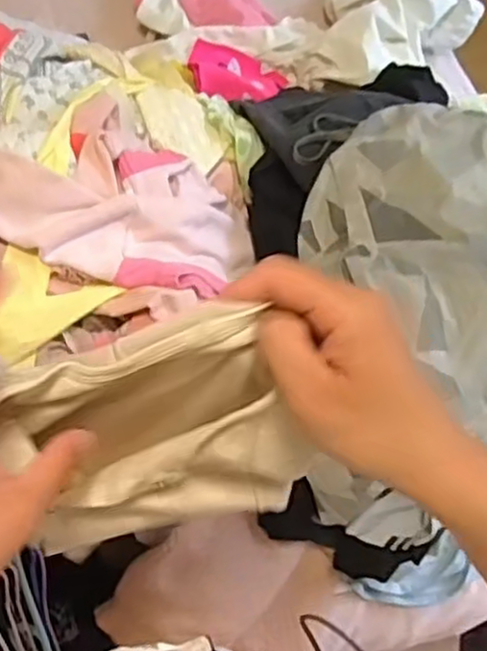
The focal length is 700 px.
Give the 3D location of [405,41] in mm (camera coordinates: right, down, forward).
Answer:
(257, -458, 1182)

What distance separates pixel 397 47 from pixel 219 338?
3.217 feet

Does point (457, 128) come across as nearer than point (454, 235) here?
No

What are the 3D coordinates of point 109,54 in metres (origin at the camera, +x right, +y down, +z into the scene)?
(-0.180, -0.361, 0.918)

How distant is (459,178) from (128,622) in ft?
2.069

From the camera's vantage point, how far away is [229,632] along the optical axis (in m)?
0.837

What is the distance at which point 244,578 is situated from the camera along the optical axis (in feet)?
2.759

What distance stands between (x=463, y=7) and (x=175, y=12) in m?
0.497

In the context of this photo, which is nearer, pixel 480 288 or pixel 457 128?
pixel 480 288

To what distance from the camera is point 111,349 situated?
390mm

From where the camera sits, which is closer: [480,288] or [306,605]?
[480,288]

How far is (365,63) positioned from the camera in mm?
1132

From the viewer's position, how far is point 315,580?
0.894 m

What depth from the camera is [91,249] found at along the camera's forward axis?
2.436 ft

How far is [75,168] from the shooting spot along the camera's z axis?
2.483 feet

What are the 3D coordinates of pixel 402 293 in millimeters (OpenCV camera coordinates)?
(161, -33, 754)

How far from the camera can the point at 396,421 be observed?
32.1cm

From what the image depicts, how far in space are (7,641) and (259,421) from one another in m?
0.595

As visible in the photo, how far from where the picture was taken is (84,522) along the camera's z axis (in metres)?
0.429

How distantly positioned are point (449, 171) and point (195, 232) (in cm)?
29.3

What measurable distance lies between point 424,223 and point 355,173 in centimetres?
10.8
